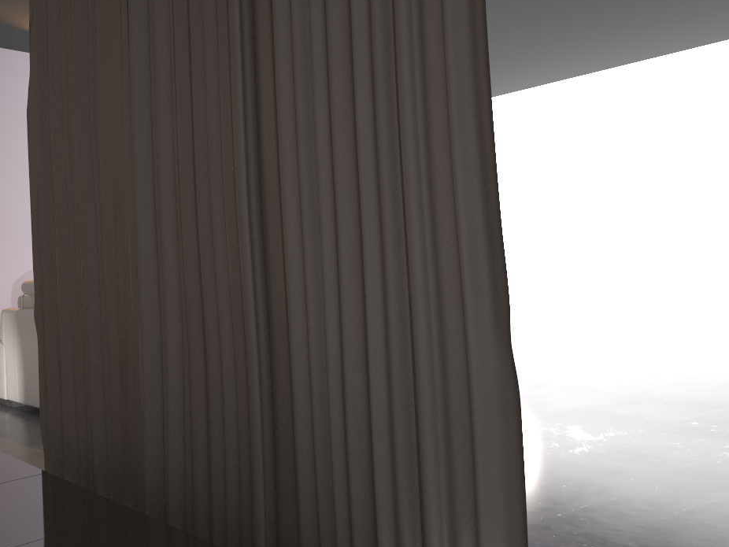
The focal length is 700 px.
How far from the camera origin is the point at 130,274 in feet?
6.29

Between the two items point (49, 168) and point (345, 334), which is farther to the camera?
point (49, 168)

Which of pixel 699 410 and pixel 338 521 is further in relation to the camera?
pixel 699 410

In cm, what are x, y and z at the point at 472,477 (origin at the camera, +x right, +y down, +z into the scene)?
(18, 33, 116)

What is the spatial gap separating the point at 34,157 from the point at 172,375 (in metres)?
1.09

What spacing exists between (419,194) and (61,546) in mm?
1007

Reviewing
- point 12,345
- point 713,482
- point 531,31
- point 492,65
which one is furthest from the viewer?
point 492,65

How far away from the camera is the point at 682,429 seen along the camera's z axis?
328 centimetres

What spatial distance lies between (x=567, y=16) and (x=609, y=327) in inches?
143

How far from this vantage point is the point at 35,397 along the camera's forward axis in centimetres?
436

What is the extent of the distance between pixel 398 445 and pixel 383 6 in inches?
31.0

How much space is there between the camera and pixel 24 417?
174 inches

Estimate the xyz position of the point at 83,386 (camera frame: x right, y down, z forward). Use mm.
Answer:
(-863, 348, 2179)

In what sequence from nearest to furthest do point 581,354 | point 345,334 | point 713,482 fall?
1. point 345,334
2. point 713,482
3. point 581,354

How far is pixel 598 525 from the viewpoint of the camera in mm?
2173

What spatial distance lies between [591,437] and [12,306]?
5.33 metres

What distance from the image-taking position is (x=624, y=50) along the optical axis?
7.28 metres

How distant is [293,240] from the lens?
1.43 m

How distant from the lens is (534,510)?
2.33 metres

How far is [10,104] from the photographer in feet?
21.1

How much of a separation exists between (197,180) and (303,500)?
2.54ft

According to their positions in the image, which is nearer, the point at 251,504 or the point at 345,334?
the point at 345,334

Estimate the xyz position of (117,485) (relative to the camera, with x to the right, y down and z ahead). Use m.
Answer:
(-0.70, 0.60, 2.02)
